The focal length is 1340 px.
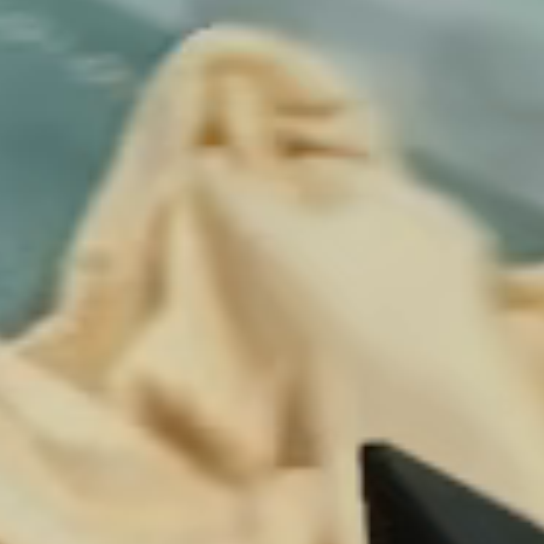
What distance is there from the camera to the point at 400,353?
305mm

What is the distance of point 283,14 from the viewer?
35.8cm

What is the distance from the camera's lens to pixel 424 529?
0.173 meters

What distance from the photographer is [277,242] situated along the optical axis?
31.4cm

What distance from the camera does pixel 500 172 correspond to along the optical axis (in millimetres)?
336

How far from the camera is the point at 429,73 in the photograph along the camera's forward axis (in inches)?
13.43

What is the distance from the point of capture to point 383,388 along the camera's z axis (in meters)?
0.307

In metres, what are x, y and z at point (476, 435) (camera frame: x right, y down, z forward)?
(0.044, 0.036, 0.302)

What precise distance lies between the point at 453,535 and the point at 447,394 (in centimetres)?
13.9

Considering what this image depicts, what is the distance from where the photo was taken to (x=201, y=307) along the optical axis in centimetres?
32.3

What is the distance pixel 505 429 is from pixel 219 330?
0.228ft

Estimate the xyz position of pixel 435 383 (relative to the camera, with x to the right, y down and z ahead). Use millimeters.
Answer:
(36, 24, 304)

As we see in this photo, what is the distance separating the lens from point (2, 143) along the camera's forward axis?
0.388 meters

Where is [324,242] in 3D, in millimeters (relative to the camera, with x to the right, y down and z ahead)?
(12, -7, 313)
